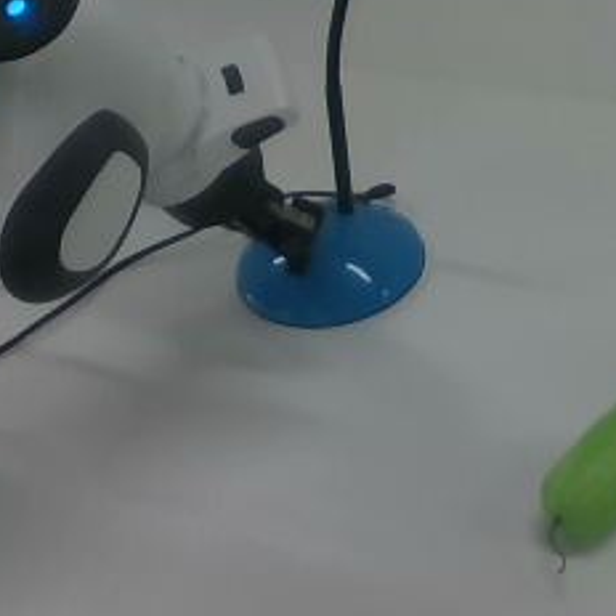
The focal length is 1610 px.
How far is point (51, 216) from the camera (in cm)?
84.9
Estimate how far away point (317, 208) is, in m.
1.05
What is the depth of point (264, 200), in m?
1.04
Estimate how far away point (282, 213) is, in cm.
104.9
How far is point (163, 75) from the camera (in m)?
0.91
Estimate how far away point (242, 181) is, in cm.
101.2
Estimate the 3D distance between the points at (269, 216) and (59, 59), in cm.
23.8
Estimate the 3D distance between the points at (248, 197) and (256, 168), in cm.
1.9
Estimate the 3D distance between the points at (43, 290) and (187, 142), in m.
0.13
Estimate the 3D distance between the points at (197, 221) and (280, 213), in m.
0.06
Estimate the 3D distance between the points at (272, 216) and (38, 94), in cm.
23.6
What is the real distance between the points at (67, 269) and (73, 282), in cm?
1.4
